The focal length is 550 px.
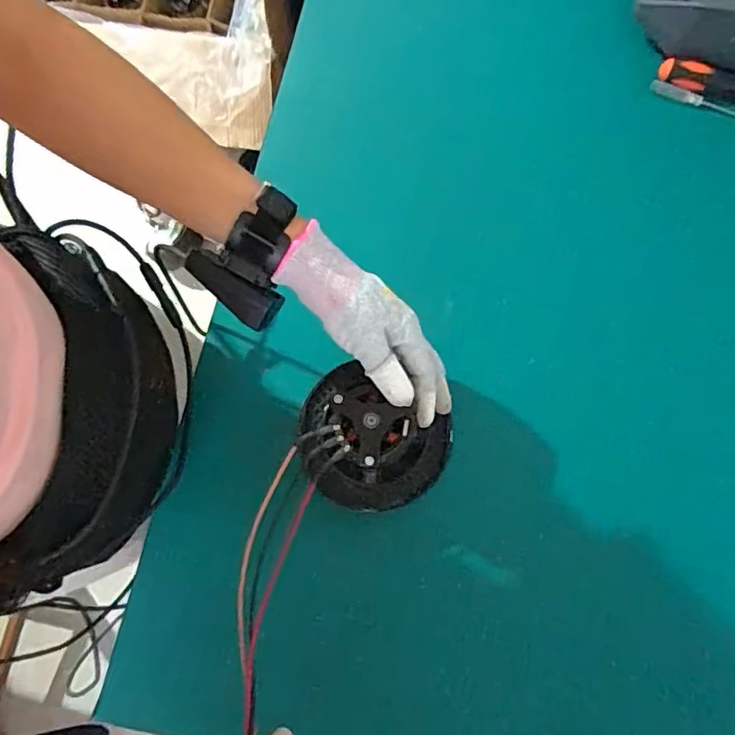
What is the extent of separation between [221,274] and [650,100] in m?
0.508

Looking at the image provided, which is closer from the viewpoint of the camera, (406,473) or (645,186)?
(406,473)

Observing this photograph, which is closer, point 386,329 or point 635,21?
point 386,329

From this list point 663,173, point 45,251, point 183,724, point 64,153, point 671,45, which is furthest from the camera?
point 663,173

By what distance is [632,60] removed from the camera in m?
0.584

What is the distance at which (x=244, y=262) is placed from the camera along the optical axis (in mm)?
378

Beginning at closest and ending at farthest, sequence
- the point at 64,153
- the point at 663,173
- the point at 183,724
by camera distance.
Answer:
the point at 64,153, the point at 183,724, the point at 663,173

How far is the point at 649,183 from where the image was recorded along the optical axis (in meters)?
0.629

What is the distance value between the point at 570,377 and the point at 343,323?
0.459 meters

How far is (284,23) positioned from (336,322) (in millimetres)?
874

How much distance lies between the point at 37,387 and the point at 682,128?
0.655m

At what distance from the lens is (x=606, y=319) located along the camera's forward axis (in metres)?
0.710

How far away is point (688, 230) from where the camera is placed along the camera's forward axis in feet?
2.046

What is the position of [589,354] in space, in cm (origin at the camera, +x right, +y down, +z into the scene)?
(30.0, -1.7, 72.1)

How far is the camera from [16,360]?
31.0 cm

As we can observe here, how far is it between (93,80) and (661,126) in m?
0.569

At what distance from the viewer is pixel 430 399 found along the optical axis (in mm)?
401

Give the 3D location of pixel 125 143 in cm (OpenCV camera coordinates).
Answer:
(-13.6, -12.6, 31.9)

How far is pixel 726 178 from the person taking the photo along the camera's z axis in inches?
22.83

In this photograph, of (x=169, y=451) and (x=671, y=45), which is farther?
(x=671, y=45)

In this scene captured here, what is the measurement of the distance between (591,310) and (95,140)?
60.4 cm

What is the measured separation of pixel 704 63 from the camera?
54.3 centimetres

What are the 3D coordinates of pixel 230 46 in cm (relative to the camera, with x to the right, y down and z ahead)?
(-24.8, -58.8, 102.7)
